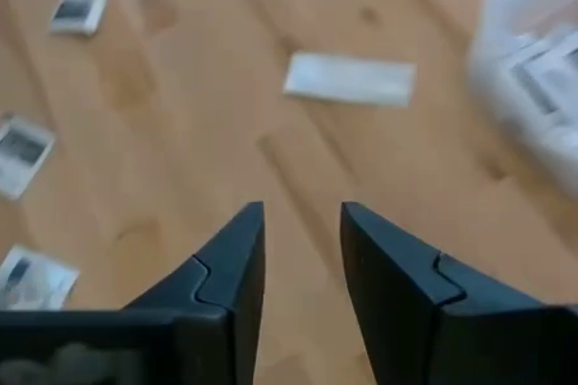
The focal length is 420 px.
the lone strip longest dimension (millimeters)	92
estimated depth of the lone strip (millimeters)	306
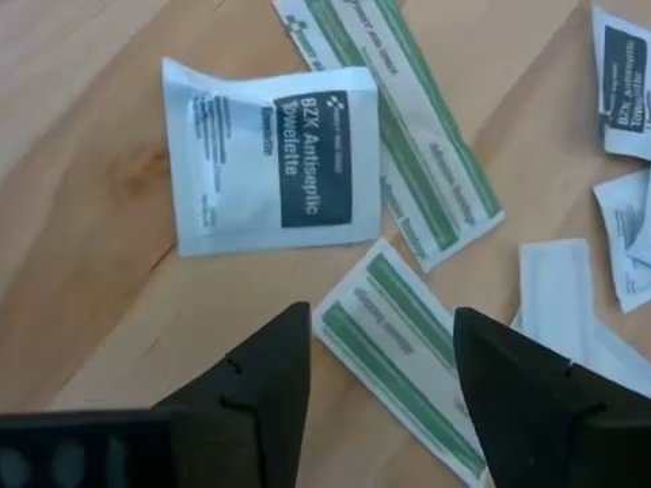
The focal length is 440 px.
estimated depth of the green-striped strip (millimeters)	135
